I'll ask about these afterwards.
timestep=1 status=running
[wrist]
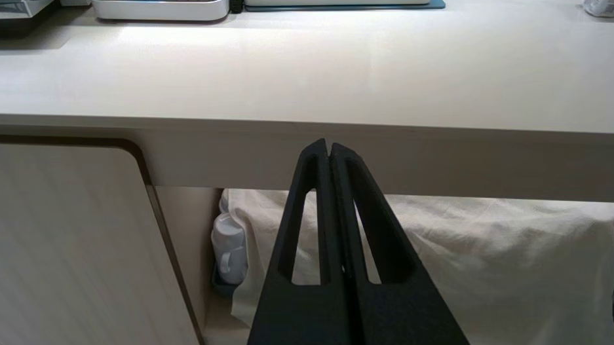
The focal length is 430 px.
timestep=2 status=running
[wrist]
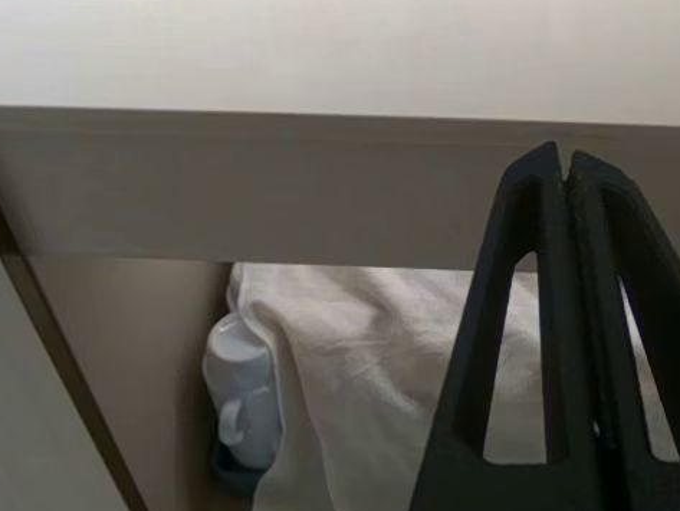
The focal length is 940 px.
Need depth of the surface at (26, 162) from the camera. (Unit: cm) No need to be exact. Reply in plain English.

Seen from the camera, the surface at (26, 162) lies at a depth of 47 cm.

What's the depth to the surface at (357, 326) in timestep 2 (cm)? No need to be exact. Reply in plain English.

As far as I can tell, the surface at (357, 326) in timestep 2 is 74 cm from the camera.

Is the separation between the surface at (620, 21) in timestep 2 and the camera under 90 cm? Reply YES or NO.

YES.

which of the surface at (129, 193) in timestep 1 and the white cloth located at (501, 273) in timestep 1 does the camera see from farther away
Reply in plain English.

Of the surface at (129, 193) in timestep 1 and the white cloth located at (501, 273) in timestep 1, the more distant from the viewpoint is the white cloth located at (501, 273) in timestep 1.

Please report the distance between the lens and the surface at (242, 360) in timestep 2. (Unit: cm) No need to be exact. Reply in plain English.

The range from the camera to the surface at (242, 360) in timestep 2 is 74 cm.

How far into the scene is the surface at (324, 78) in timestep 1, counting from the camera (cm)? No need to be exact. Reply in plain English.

Measured from the camera, the surface at (324, 78) in timestep 1 is 48 cm away.

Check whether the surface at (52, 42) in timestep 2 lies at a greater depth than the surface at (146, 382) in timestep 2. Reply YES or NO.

NO.

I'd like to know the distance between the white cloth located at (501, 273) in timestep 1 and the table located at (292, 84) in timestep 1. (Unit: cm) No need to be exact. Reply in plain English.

In the real scene, the white cloth located at (501, 273) in timestep 1 and the table located at (292, 84) in timestep 1 are separated by 51 cm, point to point.

